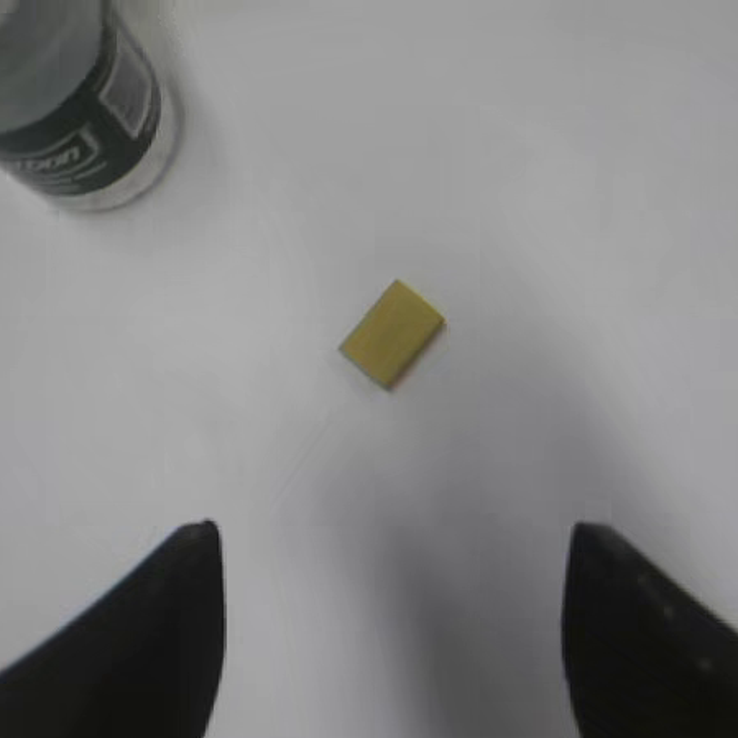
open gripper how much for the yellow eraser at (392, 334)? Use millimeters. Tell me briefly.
For the yellow eraser at (392, 334), the width is 32 millimetres.
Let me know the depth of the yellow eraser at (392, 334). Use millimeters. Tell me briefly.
The estimated depth of the yellow eraser at (392, 334) from the camera is 268 millimetres.
